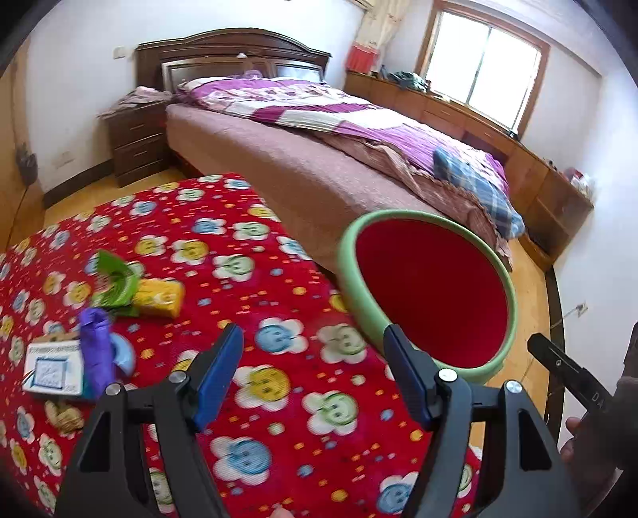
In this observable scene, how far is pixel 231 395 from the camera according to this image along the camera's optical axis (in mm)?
148

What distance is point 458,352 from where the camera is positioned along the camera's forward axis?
31.0cm

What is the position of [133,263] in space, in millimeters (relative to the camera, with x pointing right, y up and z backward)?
(-194, 0, -209)

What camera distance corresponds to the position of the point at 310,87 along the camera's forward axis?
1.70 m

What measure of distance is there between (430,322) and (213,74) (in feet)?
6.84

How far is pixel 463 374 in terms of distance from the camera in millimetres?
171

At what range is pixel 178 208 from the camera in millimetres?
281

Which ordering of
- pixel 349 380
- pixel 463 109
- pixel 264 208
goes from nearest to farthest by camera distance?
pixel 349 380, pixel 264 208, pixel 463 109

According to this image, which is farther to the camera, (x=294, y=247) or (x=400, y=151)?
(x=400, y=151)

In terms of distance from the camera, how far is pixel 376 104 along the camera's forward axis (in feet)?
8.40

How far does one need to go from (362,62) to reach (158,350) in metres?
3.55

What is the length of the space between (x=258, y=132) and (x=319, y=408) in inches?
38.17

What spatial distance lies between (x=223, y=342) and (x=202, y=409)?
1.36 inches

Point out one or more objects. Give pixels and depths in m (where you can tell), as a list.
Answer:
- red flowered blanket (223, 279): 0.218 m
- yellow packet (159, 297): 0.172 m
- bed (319, 159): 0.740 m
- nightstand (135, 140): 1.101 m
- green wrapper (115, 279): 0.184 m
- brown scrap (63, 416)

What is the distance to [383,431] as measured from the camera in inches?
5.66

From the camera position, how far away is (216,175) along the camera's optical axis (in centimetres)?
35.6

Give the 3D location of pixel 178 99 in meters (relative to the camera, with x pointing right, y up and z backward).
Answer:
(-0.935, 1.117, -1.192)

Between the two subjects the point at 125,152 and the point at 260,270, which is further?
the point at 125,152
